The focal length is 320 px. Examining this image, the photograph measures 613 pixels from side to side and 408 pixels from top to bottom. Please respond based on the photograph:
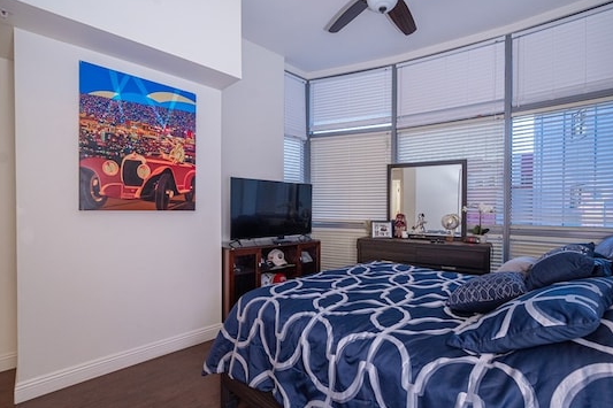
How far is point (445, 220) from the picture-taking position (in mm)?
3510

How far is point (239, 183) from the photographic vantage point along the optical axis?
333 centimetres

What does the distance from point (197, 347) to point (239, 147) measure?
2.11 metres

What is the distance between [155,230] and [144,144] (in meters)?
0.69

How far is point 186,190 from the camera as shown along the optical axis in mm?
2832

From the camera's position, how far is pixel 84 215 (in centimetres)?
236

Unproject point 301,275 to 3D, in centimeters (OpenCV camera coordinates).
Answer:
(-4, 87, 381)

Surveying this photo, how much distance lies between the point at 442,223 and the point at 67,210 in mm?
3441

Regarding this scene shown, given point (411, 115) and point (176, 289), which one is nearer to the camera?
point (176, 289)

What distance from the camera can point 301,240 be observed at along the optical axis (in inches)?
153

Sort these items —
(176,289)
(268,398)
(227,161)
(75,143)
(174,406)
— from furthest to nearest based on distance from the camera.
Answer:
(227,161)
(176,289)
(75,143)
(174,406)
(268,398)

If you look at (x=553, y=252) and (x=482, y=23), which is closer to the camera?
(x=553, y=252)

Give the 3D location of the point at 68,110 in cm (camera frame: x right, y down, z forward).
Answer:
(-160, -63, 229)

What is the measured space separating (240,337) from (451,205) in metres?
2.81

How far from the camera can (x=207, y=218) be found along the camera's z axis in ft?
9.91

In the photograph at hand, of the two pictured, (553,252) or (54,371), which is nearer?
(553,252)

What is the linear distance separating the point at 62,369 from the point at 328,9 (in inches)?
143

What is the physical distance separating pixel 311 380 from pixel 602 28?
3.83m

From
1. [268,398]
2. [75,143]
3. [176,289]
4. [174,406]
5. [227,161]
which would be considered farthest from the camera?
[227,161]

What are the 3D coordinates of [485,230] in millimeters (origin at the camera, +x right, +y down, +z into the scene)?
(1931, 287, 3240)

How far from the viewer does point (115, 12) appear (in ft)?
7.04

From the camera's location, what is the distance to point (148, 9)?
2.27 meters

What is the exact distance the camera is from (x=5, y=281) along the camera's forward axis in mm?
2495
